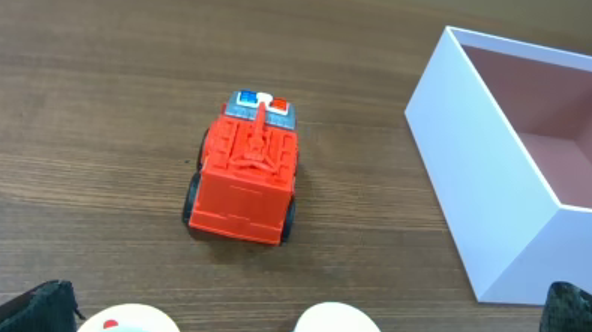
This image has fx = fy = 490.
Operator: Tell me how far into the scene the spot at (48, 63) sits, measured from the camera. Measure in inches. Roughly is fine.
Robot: 15 in
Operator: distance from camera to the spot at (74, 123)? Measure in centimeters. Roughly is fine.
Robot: 34 cm
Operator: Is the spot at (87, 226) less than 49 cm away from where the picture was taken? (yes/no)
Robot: yes
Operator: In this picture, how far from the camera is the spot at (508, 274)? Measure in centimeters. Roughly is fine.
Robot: 29 cm
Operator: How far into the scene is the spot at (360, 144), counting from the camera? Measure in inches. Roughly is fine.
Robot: 16 in
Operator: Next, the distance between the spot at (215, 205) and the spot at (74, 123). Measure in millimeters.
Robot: 145 mm
